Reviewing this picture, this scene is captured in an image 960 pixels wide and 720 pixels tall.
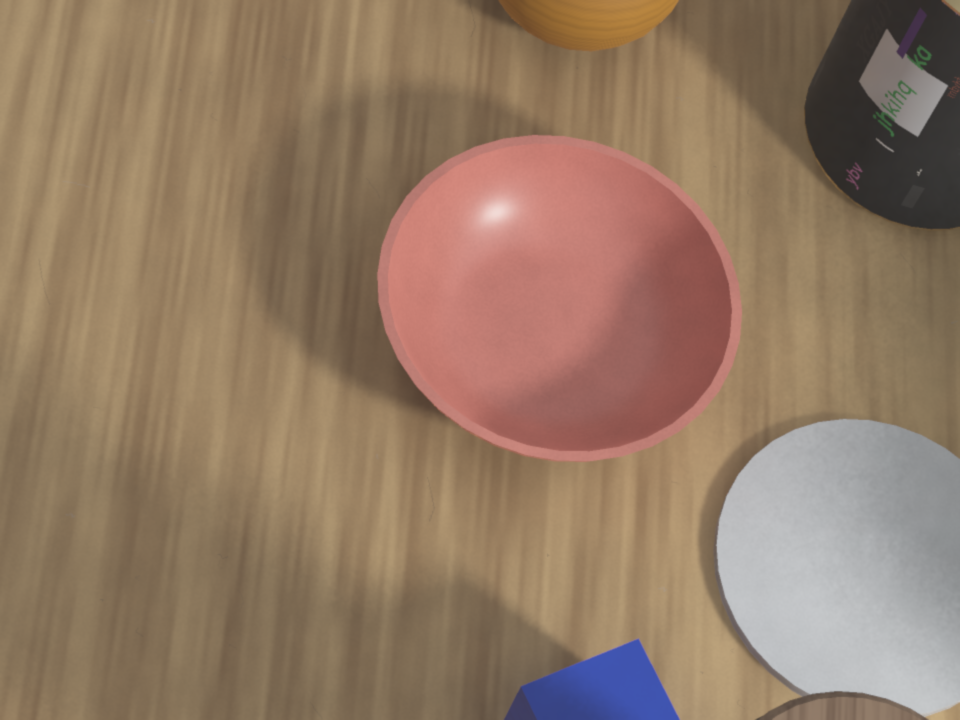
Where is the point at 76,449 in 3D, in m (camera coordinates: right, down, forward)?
(-0.114, 0.025, 0.673)

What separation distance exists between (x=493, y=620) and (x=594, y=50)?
0.19 metres

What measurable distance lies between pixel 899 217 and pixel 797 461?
0.09 metres

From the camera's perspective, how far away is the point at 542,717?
2.035 feet

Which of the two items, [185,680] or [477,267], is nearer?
[185,680]

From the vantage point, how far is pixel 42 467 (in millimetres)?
668

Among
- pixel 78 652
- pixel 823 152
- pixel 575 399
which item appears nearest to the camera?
pixel 78 652

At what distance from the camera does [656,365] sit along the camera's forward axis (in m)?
0.71

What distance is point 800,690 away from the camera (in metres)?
0.67

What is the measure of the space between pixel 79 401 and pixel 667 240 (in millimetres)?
180

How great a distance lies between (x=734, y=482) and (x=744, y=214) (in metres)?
0.09

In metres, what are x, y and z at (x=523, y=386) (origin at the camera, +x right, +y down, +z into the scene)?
(0.013, 0.008, 0.699)

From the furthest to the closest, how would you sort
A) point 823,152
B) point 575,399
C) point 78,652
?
point 823,152, point 575,399, point 78,652

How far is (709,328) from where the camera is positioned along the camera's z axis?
0.70 metres

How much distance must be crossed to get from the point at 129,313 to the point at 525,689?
16.7cm

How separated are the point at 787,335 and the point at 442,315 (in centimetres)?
10.7

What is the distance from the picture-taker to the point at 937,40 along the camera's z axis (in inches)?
26.40

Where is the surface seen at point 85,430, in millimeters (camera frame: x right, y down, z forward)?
(-112, 20, 676)

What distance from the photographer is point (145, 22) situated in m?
0.74

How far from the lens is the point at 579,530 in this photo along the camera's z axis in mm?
685

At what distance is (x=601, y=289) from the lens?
2.356 ft
